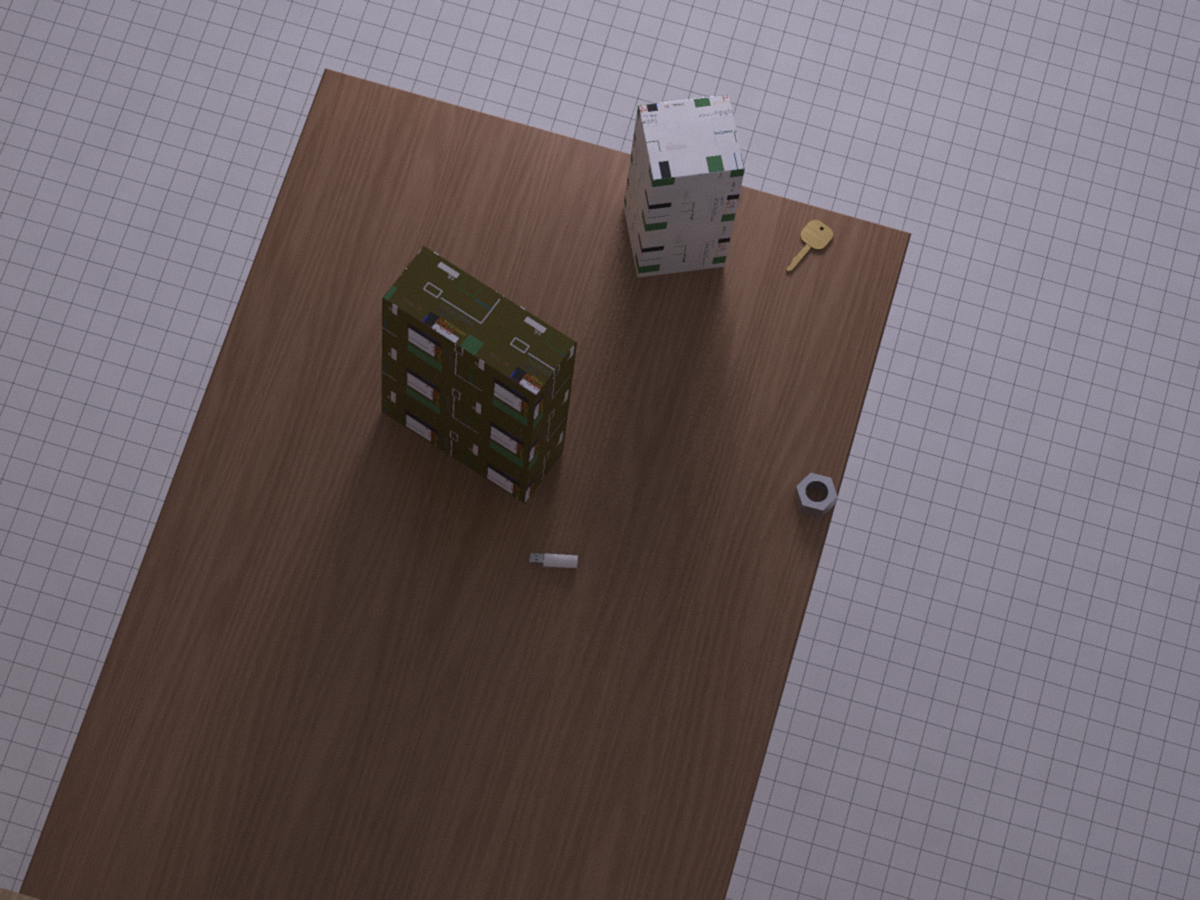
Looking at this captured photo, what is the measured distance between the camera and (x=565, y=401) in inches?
112.55

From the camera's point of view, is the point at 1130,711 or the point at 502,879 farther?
the point at 1130,711

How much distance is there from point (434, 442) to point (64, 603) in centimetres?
80.4

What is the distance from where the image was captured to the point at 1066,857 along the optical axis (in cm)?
357.5

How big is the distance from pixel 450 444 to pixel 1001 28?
130.0cm

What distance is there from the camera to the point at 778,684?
2898 mm

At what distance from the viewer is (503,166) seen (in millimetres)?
3085

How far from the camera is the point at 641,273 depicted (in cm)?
304.1

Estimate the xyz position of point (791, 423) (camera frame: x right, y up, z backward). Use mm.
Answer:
(170, 23, -2999)

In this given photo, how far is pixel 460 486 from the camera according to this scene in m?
2.954

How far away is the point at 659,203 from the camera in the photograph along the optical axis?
2.921 meters

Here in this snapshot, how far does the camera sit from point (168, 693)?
286.0 cm

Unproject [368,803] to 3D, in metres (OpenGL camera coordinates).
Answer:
(-0.194, -0.296, -2.832)

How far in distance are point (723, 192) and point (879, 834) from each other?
923mm

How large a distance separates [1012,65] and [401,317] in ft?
4.563

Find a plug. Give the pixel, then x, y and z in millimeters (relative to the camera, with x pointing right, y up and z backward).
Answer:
[554,560], at (-39, -95, -2920)

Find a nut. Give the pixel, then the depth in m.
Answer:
(816, 484), 2.966 m

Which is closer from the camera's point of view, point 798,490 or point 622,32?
point 798,490

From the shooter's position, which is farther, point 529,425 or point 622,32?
point 622,32
